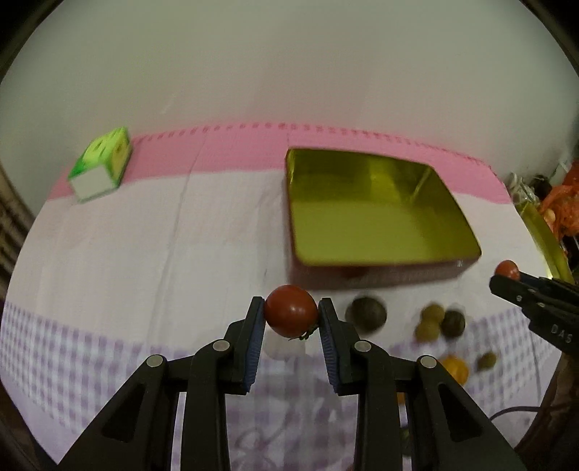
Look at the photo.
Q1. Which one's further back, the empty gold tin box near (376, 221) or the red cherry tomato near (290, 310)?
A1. empty gold tin box

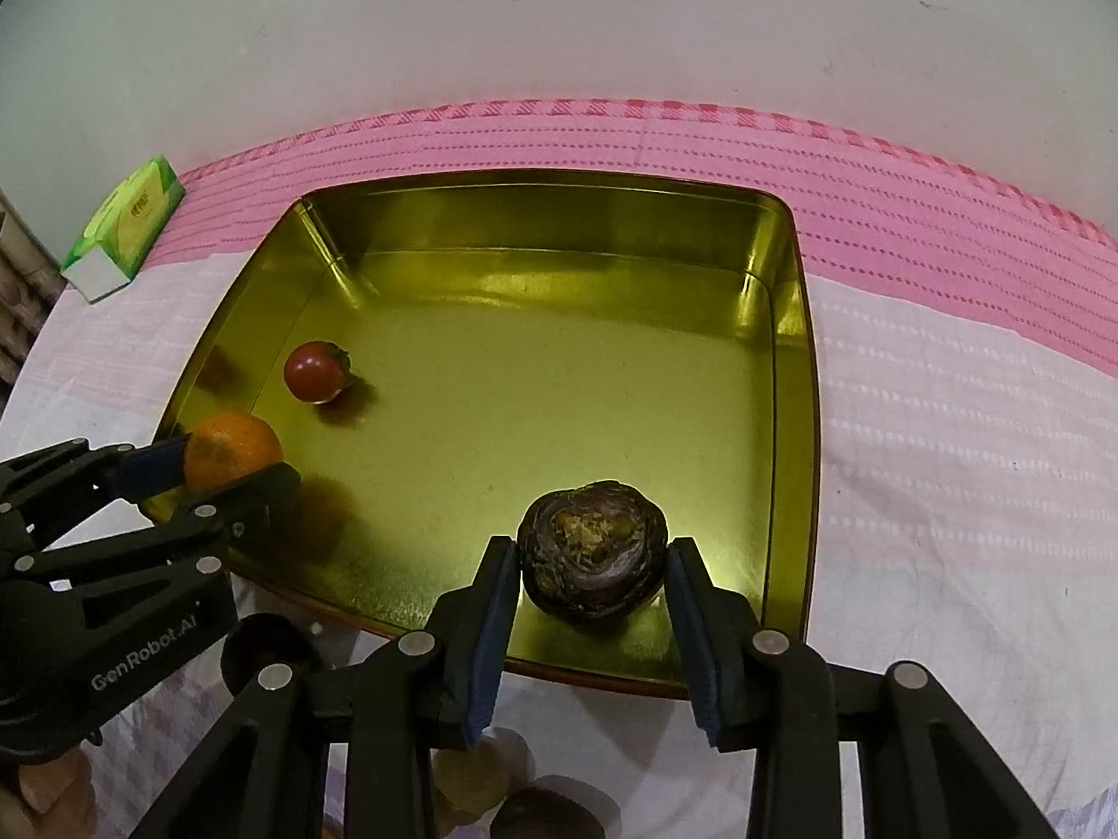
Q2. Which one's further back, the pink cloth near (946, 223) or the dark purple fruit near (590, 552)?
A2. pink cloth

